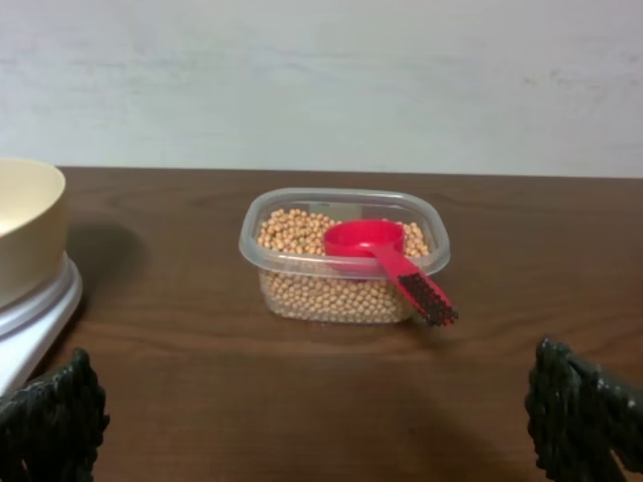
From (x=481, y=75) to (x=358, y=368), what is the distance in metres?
0.421

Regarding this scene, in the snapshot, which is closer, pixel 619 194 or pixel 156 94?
pixel 156 94

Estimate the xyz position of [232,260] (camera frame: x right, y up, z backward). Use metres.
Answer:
(-0.087, -0.019, -0.423)

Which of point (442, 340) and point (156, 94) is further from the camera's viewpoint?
point (156, 94)

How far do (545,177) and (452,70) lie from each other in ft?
0.690

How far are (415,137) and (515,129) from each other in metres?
0.133

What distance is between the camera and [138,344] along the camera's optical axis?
0.324 meters

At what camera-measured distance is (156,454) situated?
25.2cm

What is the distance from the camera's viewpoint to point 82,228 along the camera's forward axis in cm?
46.3

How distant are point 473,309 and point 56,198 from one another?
33.6cm

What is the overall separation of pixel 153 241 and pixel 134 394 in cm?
19.6

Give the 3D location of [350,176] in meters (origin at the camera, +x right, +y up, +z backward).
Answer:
(0.039, 0.090, -0.602)

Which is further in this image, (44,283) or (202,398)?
(44,283)

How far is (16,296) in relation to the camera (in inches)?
11.17

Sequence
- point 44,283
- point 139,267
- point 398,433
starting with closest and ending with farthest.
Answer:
point 398,433, point 44,283, point 139,267

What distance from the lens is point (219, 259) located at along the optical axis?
0.422 meters

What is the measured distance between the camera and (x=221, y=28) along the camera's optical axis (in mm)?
508

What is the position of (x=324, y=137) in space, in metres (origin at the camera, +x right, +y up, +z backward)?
(0.004, 0.139, -0.584)

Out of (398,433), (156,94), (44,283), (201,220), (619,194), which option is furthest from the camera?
(619,194)

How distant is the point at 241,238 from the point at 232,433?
0.435 ft

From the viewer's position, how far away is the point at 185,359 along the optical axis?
0.314m

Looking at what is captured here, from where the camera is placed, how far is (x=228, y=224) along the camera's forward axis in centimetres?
48.1

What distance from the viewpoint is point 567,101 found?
1.877 ft
